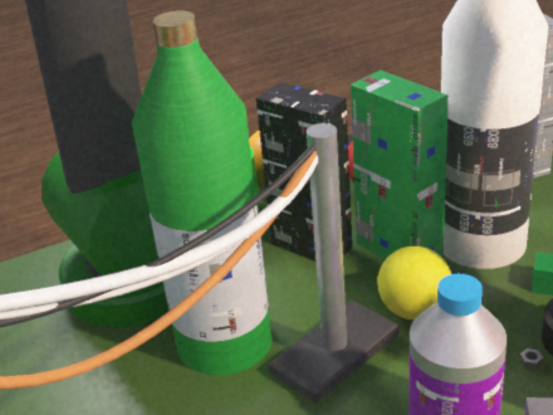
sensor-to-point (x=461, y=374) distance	59.1 centimeters
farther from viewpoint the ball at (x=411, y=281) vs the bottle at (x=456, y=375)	the ball
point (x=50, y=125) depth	269.7 centimeters
